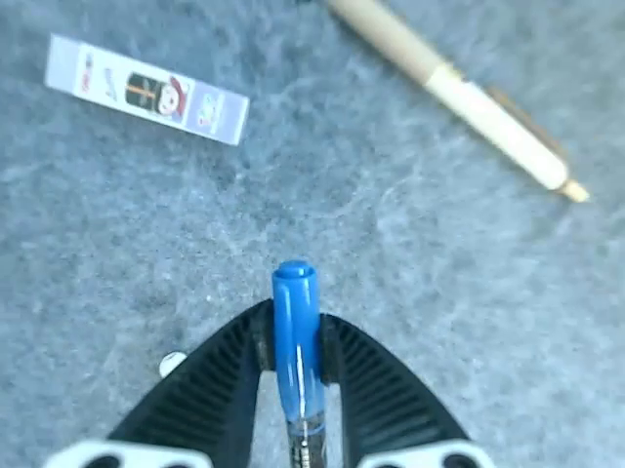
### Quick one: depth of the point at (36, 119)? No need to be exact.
15 centimetres

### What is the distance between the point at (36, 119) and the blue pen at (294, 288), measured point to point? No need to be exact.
11 centimetres

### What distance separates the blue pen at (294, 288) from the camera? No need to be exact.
12 centimetres

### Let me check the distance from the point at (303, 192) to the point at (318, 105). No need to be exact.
3 centimetres

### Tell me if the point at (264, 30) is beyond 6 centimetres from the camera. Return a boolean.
true

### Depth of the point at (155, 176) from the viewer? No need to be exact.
16 centimetres

